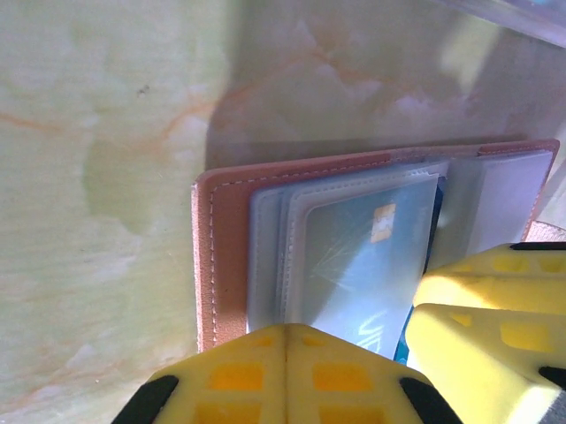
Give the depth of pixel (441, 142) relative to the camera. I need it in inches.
It's roughly 4.6 inches from the lens.
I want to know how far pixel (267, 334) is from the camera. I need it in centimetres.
Estimated at 8.3 centimetres.
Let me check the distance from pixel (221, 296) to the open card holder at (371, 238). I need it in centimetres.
4.4 centimetres or so.
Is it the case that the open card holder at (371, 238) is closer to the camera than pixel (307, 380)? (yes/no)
No.
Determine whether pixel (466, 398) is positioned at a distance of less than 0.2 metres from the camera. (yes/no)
Yes.
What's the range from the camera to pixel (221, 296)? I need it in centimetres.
8.5 centimetres or so.
